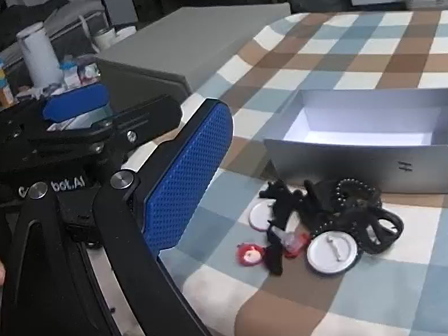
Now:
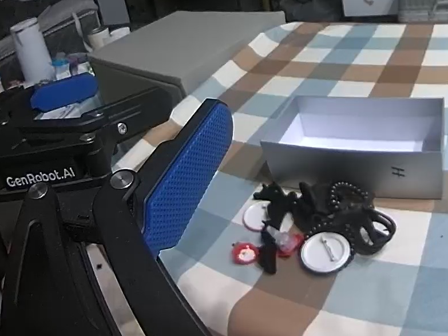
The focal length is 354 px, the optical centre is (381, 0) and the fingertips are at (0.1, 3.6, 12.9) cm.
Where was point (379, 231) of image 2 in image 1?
[386, 229]
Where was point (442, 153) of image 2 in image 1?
out of view
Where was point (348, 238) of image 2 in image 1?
[354, 237]
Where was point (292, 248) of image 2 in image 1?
[298, 248]
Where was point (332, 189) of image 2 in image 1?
[338, 186]
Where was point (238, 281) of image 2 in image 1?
[244, 283]
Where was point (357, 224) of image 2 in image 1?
[363, 222]
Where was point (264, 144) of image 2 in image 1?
[267, 141]
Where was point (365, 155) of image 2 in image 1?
[371, 150]
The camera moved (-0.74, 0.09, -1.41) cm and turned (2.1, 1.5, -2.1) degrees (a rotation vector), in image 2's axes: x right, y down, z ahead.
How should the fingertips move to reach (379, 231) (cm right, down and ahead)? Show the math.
Match in image 1: (386, 229)
Lens distortion: too large to triangulate
Depth ≈ 25.8 cm
Right of the camera ≈ -0.2 cm
Down from the camera ≈ 20.0 cm
From the fingertips = (right, down, depth) - fingertips = (-0.2, 20.0, 25.8) - (0.1, 3.6, 12.9) = (-0.3, 16.4, 12.9) cm
Between the fingers? no
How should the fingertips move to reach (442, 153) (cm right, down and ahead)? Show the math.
Match in image 1: out of view, so can't triangulate
Depth ≈ 28.9 cm
Right of the camera ≈ 5.4 cm
Down from the camera ≈ 13.6 cm
From the fingertips = (right, down, depth) - fingertips = (5.4, 13.6, 28.9) - (0.1, 3.6, 12.9) = (5.3, 10.0, 16.0) cm
Between the fingers? no
